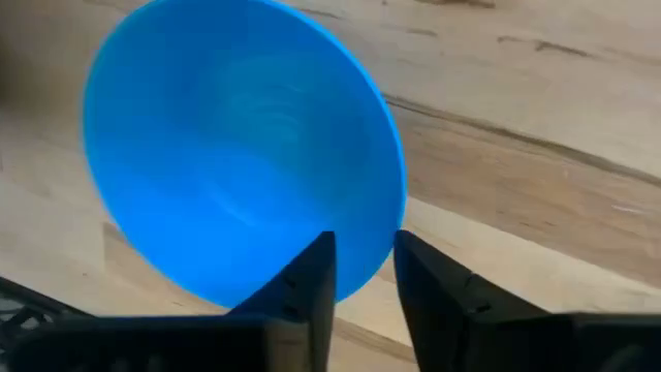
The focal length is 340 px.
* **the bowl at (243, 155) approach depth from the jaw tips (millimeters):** 57
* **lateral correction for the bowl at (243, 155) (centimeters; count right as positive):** -5.3
